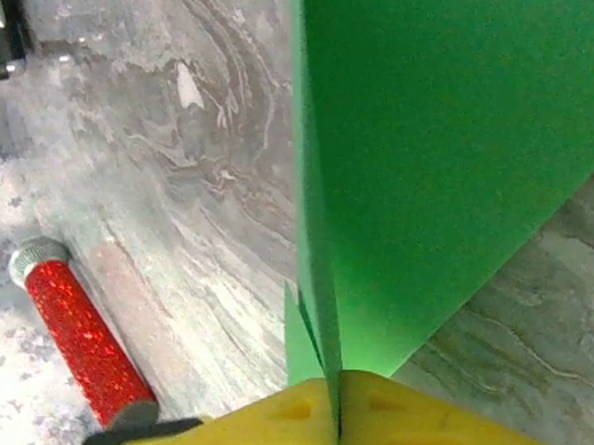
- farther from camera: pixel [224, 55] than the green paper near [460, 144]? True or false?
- true
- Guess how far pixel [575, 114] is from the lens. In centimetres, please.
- ~9.5 cm
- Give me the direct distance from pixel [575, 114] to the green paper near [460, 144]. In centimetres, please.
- ~1.9 cm
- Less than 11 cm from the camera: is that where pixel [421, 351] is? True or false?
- false
